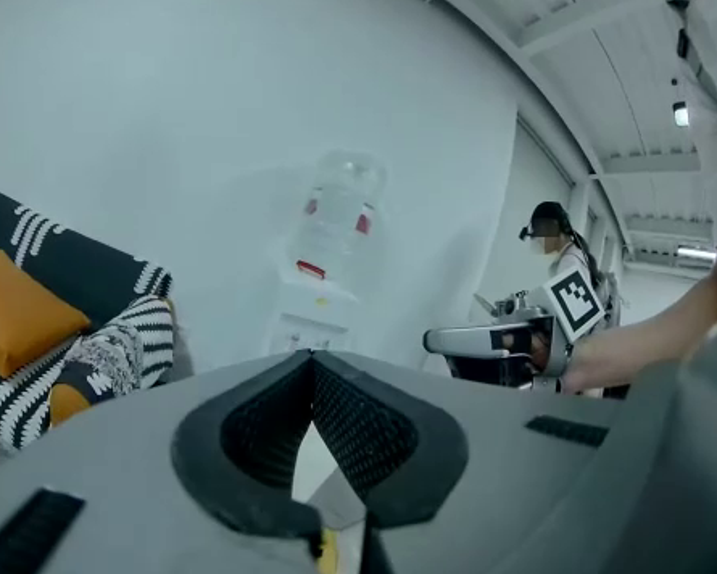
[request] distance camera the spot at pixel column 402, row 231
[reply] 123.7 centimetres.
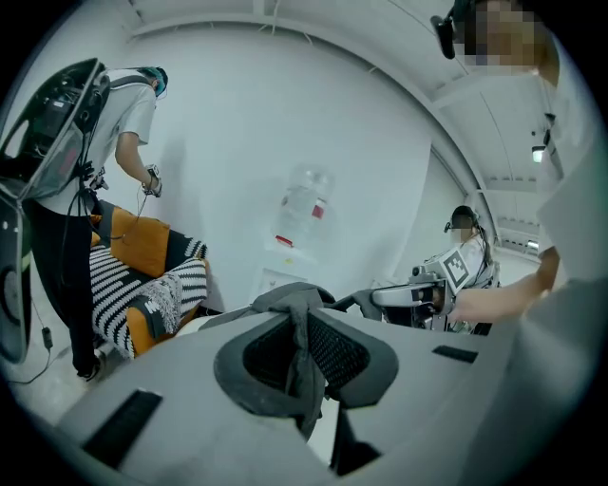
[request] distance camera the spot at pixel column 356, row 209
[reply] 110.0 centimetres.
